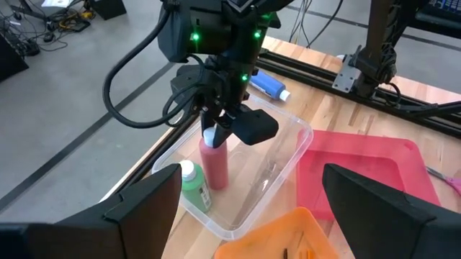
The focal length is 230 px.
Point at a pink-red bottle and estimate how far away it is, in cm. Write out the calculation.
Location: (213, 155)
Edge pixels: (201, 160), (226, 157)
Size in pixels = √((226 − 201)² + (160 − 157)²) = 25 px
Actual size ≈ 4.5 cm
Distance from the camera = focal length × actual size / size in pixels = 230 × 4.5 / 25 = 41.4 cm
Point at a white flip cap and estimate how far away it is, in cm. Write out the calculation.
Location: (188, 167)
Edge pixels: (186, 160), (189, 180)
Size in pixels = √((189 − 186)² + (180 − 160)²) = 20 px
Actual size ≈ 3.2 cm
Distance from the camera = focal length × actual size / size in pixels = 230 × 3.2 / 20 = 36.8 cm
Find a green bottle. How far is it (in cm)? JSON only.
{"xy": [196, 193], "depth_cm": 38.7}
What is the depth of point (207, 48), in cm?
25.8
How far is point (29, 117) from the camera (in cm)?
181.9
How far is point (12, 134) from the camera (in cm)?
171.6
